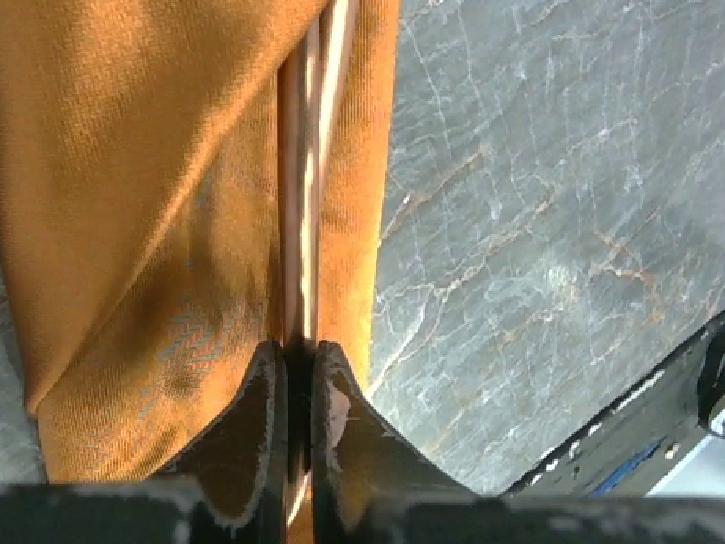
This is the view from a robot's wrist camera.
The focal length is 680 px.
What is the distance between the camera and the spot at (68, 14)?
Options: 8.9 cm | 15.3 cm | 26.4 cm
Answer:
8.9 cm
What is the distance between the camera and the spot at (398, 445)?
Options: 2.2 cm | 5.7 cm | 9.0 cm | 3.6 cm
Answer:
9.0 cm
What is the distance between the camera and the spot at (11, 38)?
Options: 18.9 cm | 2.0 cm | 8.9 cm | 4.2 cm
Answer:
8.9 cm
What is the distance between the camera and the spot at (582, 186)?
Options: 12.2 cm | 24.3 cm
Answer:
24.3 cm
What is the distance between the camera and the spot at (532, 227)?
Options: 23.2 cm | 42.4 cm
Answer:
23.2 cm
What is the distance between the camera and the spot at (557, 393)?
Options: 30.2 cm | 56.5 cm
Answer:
30.2 cm
